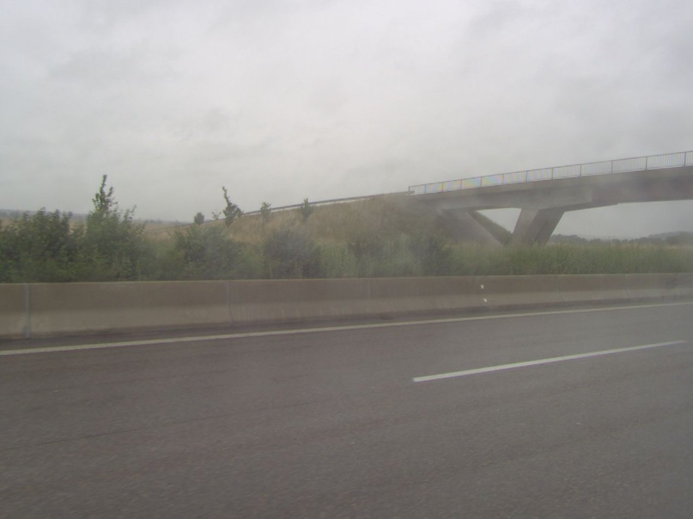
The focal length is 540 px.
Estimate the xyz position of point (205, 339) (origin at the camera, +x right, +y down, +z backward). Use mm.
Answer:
(-2665, 1446, -9882)

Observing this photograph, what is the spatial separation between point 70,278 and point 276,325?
3906 millimetres

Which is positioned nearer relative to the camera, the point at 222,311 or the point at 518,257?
the point at 222,311

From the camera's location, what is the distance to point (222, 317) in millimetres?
10061

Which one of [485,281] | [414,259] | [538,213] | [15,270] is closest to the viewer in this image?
[15,270]

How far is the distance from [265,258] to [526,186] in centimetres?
4459

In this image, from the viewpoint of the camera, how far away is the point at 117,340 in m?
7.83

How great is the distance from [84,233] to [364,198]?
5494 centimetres

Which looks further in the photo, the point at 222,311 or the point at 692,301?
the point at 222,311

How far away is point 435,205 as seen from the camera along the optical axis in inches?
2387

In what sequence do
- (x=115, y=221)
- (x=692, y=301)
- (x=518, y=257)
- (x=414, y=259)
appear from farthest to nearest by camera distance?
1. (x=518, y=257)
2. (x=414, y=259)
3. (x=115, y=221)
4. (x=692, y=301)

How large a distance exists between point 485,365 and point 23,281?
23.1 feet

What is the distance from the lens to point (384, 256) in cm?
1324

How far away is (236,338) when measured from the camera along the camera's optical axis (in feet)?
27.3

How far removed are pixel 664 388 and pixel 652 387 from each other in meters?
0.13

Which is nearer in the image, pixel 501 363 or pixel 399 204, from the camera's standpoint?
pixel 501 363

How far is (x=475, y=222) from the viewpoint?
204 feet

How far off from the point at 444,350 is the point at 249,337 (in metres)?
2.95

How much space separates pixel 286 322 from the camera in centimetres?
1085

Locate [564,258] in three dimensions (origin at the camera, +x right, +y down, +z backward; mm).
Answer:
(6696, -50, -17592)

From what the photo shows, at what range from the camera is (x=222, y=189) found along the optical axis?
39.5 meters

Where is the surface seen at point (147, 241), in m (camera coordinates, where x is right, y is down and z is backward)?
(-3.74, -0.32, -9.73)

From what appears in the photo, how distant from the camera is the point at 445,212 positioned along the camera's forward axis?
60656 millimetres
